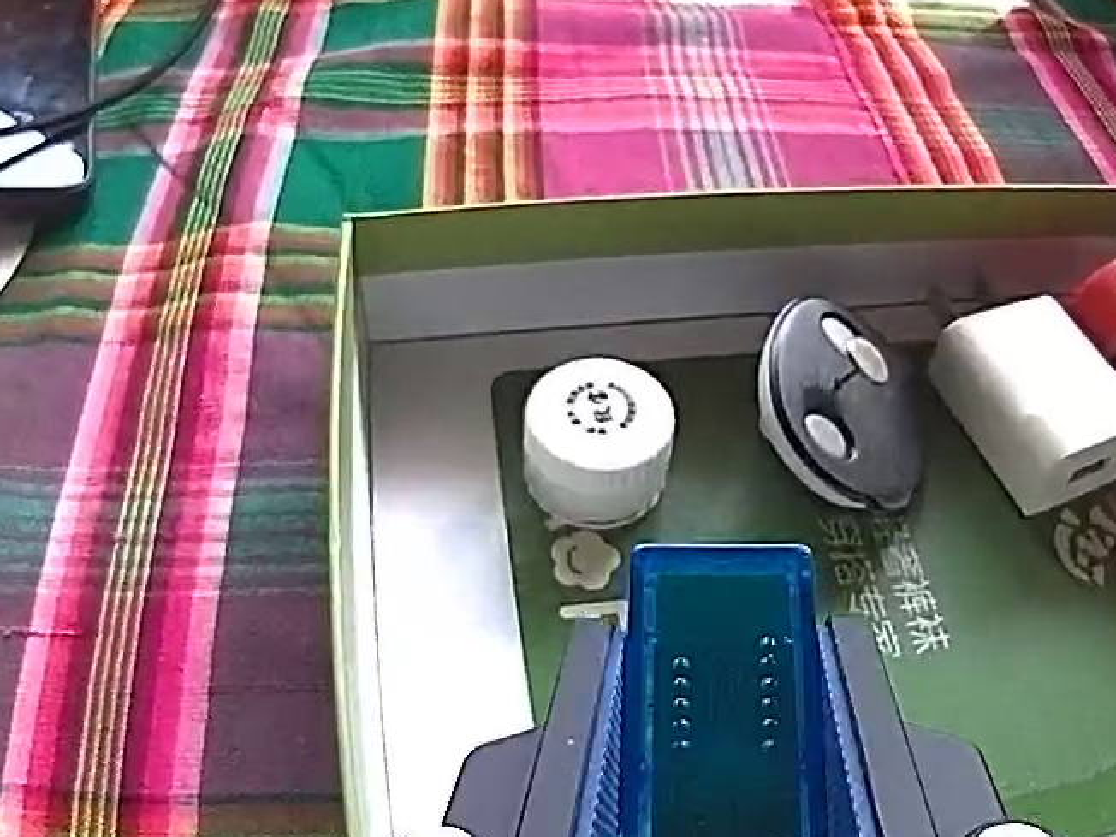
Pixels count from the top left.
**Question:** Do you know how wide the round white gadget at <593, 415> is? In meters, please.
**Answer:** 0.026

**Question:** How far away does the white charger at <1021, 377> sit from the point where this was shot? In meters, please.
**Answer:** 0.204

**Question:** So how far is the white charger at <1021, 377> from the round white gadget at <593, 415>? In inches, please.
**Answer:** 3.3

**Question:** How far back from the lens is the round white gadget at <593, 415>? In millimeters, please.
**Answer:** 186

